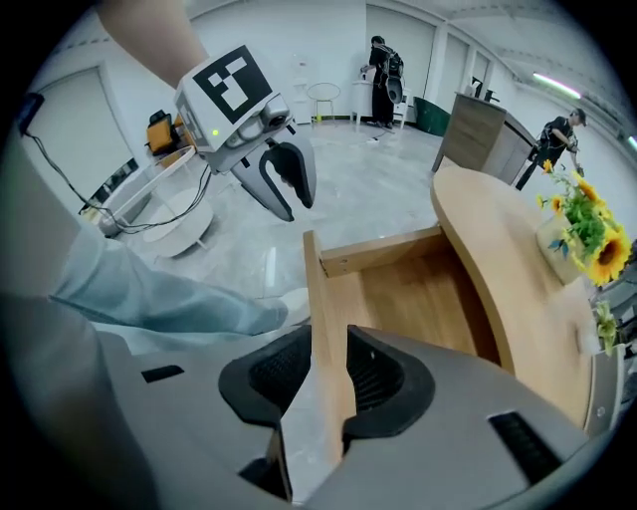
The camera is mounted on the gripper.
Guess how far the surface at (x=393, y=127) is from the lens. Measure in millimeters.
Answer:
2218
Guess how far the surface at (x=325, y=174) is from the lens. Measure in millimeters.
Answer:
1073
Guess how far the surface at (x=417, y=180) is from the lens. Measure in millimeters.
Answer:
1055
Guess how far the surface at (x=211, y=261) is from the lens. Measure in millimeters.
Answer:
657
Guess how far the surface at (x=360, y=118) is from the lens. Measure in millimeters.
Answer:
2329
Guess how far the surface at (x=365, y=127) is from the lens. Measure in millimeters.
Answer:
2103
